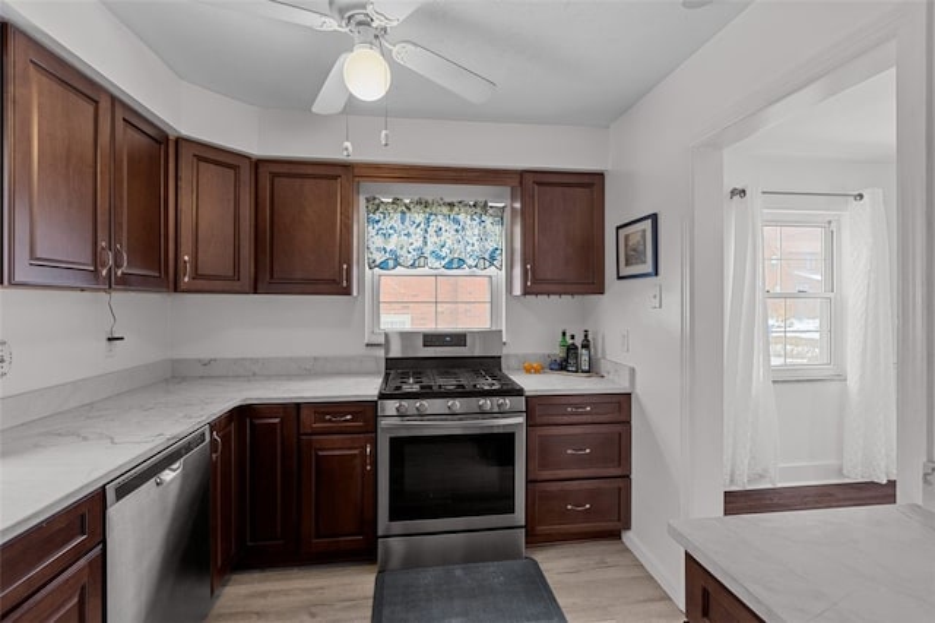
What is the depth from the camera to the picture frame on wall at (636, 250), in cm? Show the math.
Edge pixels: (638, 217), (638, 278)
Real size parallel to the image plane ≈ 33.0 cm
Size in pixels = 278 − 217 = 61 px
Focal length ≈ 490 px
Distance from the camera = focal length × real size ÷ size in pixels = 490 × 33.0 ÷ 61 = 265.1 cm
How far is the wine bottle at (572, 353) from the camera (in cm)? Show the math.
Edge pixels: (572, 334), (572, 372)
Real size parallel to the image plane ≈ 25.2 cm
Size in pixels = 372 − 334 = 38 px
Distance from the camera = focal length × real size ÷ size in pixels = 490 × 25.2 ÷ 38 = 324.9 cm
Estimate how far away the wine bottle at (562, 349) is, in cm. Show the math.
Edge pixels: (564, 329), (561, 370)
Real size parallel to the image plane ≈ 27.8 cm
Size in pixels = √((564 − 561)² + (370 − 329)²) = 41 px
Distance from the camera = focal length × real size ÷ size in pixels = 490 × 27.8 ÷ 41 = 332.2 cm
